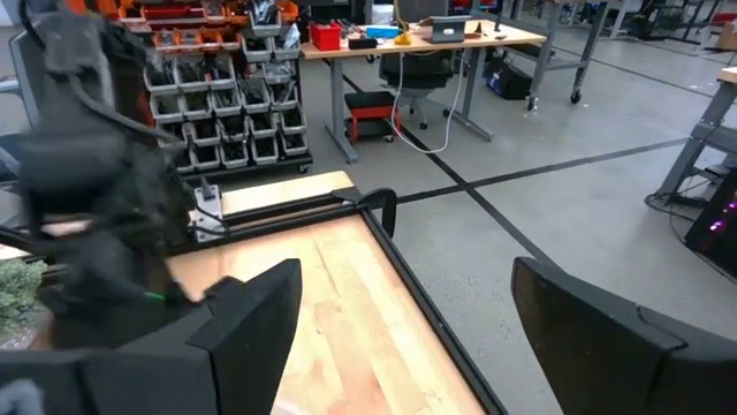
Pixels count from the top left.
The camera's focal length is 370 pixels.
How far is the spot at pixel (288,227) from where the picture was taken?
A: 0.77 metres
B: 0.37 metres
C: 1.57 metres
A: 0.77 metres
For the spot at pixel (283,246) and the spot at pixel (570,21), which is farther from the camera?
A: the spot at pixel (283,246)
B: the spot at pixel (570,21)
B: the spot at pixel (570,21)
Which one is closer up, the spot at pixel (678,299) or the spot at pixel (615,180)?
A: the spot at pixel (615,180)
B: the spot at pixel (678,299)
B: the spot at pixel (678,299)
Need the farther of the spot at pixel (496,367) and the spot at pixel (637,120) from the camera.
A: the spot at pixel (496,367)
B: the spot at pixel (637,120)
B: the spot at pixel (637,120)
